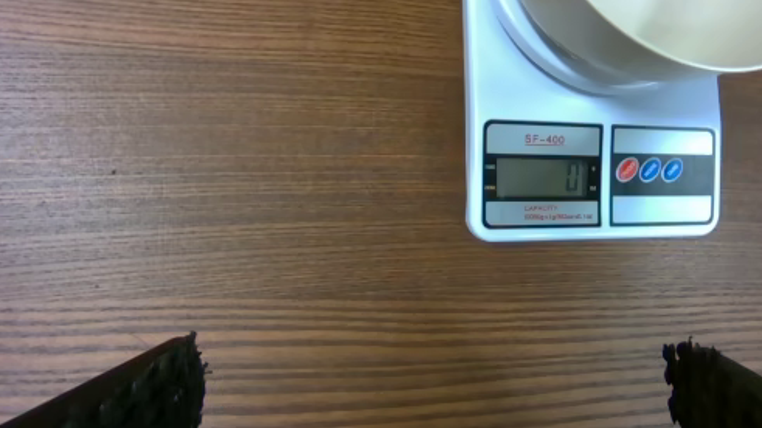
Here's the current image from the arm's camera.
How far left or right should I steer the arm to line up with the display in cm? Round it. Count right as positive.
4

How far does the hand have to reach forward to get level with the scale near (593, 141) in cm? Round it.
18

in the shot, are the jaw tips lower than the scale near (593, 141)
yes

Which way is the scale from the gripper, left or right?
right

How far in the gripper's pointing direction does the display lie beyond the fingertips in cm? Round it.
17

